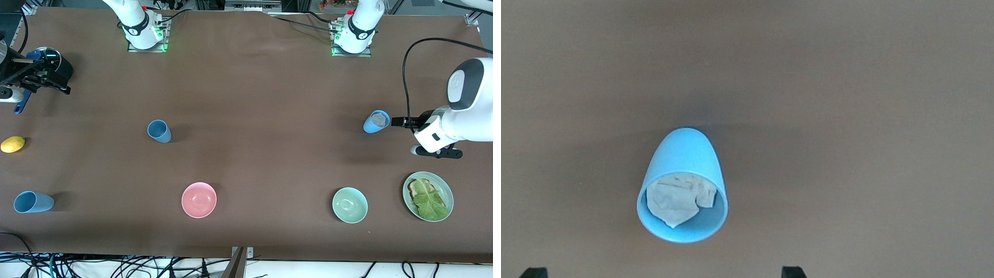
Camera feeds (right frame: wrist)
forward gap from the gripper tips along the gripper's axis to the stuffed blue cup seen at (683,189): 0.20 meters
